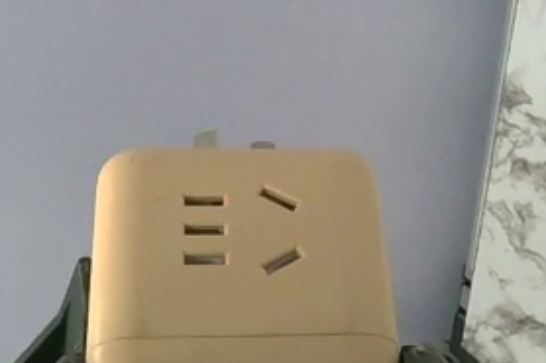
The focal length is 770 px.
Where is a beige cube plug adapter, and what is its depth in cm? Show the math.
Position in the image: (244, 346)
Opposite edges: (89, 322), (394, 313)
Span in pixels = √((394 − 89)² + (322 − 313)²) = 305 px
Real span ≈ 5.2 cm
Distance from the camera = focal length × real span ÷ span in pixels = 770 × 5.2 ÷ 305 = 13.1 cm
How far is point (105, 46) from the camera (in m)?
0.572
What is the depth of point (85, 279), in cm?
17.2
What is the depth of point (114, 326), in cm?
12.9
